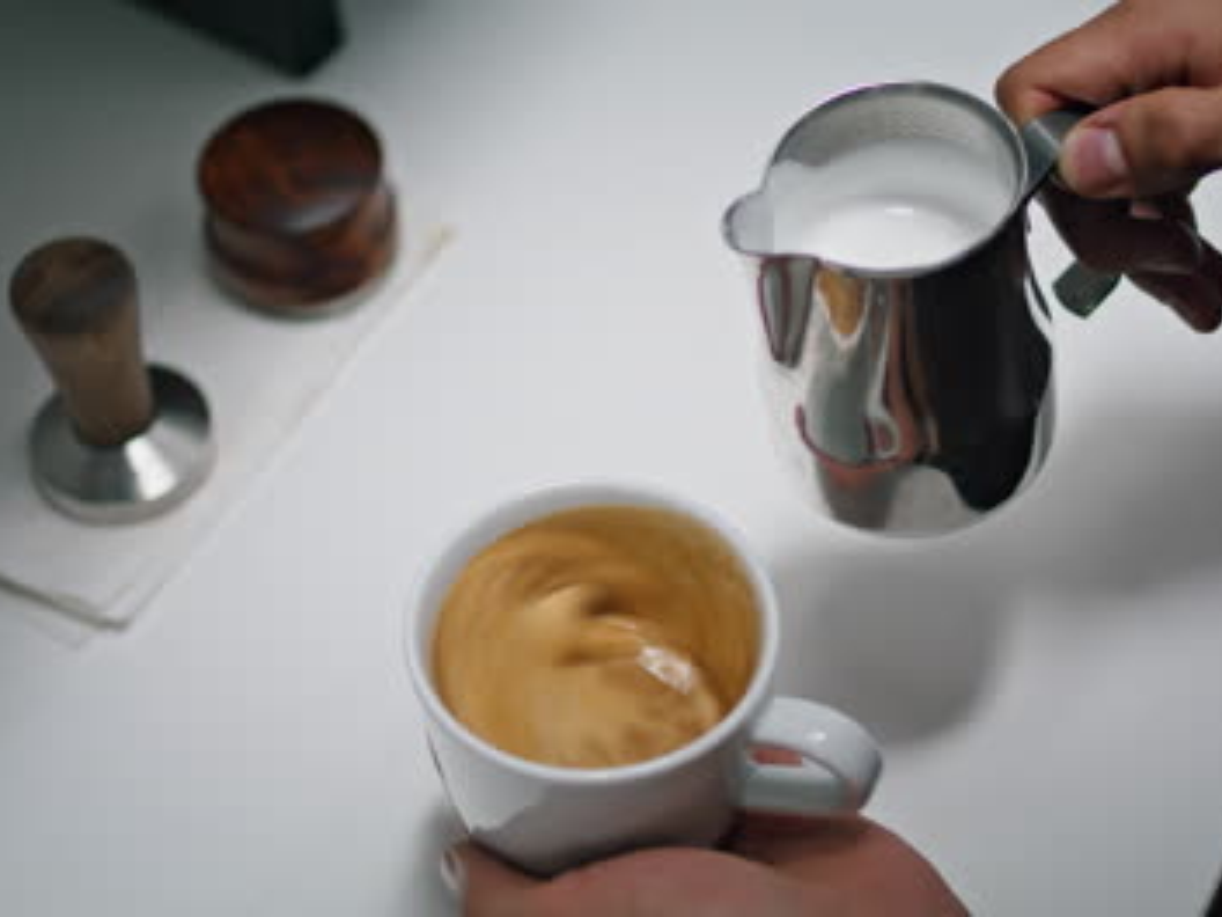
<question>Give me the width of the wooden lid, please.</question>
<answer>approx. 2.3 inches</answer>
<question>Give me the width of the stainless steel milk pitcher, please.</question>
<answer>approx. 3.5 inches</answer>
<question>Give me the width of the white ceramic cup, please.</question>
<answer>approx. 3.5 inches</answer>
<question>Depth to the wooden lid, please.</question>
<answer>approx. 33.0 inches</answer>
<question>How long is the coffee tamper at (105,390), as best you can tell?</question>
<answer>approx. 3.4 inches</answer>
